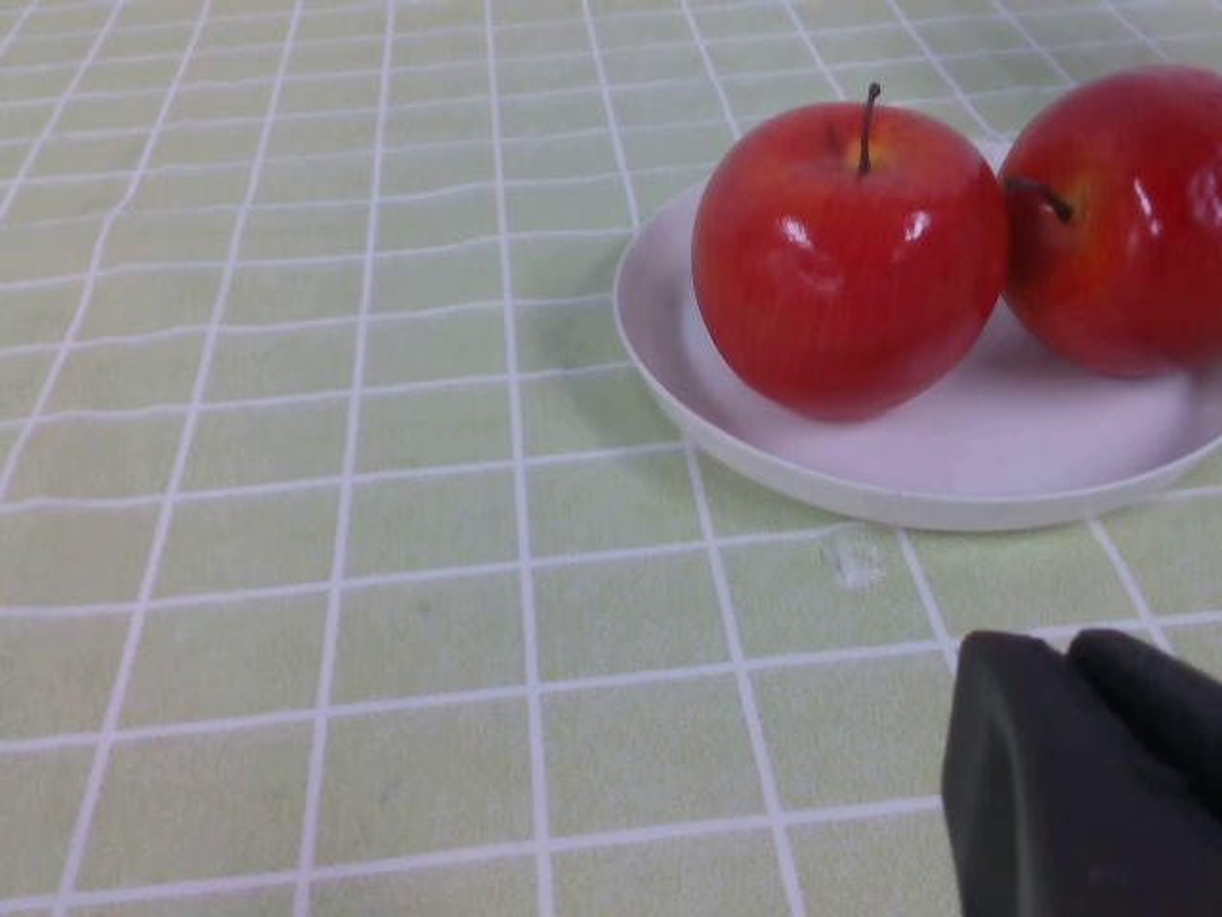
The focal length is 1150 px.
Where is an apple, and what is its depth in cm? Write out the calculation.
Position in the image: (850, 258)
Edge pixels: (764, 396), (926, 114)
Size in the image = √((926 - 764)² + (396 - 114)²) = 325 px
True size ≈ 8.2 cm
Distance from the camera = focal length · true size / size in the image = 1150 · 8.2 / 325 = 29.0 cm
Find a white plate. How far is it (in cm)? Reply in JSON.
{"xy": [955, 476], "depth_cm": 30.3}
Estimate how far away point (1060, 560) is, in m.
0.280
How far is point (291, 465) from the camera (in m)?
0.325
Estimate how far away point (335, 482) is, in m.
0.319
